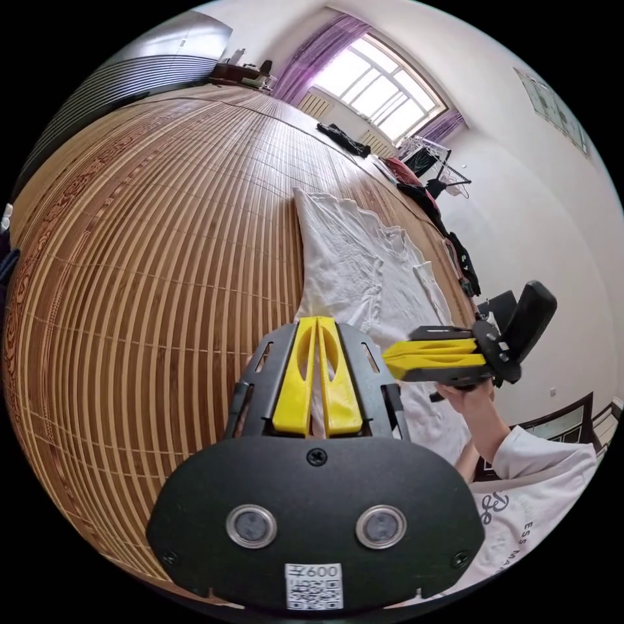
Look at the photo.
Input: Pixel [232, 241] vs pixel [333, 258]: is the first one nearer the camera? (yes/no)
Output: Yes.
Input: Measure how far pixel [301, 297] and pixel [359, 299] are from each other. Measure in m. Answer in a sentence.
Output: The distance is about 0.119 metres.
Input: Pixel [301, 297] is how far from the camera in m? Tell me briefly.
Output: 0.261 metres from the camera.
Input: closer one? pixel [195, 175] / pixel [439, 270]
Tell me briefly.
Output: Looks like pixel [195, 175].
Input: Which one is less deep in the scene, pixel [359, 299] or pixel [191, 366]? Tell me briefly.
Output: Pixel [191, 366].
Input: What's the straight distance from pixel [191, 366] over to pixel [232, 241] in m? Answer in a sentence.
Output: That's roughly 0.166 metres.
